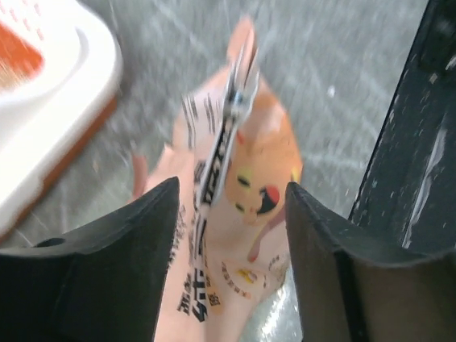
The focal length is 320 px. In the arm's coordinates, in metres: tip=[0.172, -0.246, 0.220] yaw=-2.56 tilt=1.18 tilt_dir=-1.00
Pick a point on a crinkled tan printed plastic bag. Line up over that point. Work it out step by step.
Crinkled tan printed plastic bag: pixel (210, 298)
Going straight down, the gripper lands at: (231, 210)
Error right in the picture ≈ -0.011 m
Error up in the picture ≈ -0.056 m
Picture right, in the arm's axes = (cos(yaw), sin(yaw)) = (cos(-2.56), sin(-2.56)) = (-0.836, -0.549)
Picture up, in the arm's axes = (-sin(yaw), cos(yaw)) = (0.549, -0.836)
Move = error right * picture right + error up * picture up = -0.011 * (-0.836, -0.549) + (-0.056) * (0.549, -0.836) = (-0.022, 0.053) m
Goal = tip + move = (0.172, -0.246) + (-0.022, 0.053) = (0.150, -0.193) m
Length of the move = sqrt((-0.022)^2 + 0.053^2) = 0.057 m
Lined up before the move (within 0.02 m)? 0.057 >= 0.02, so no
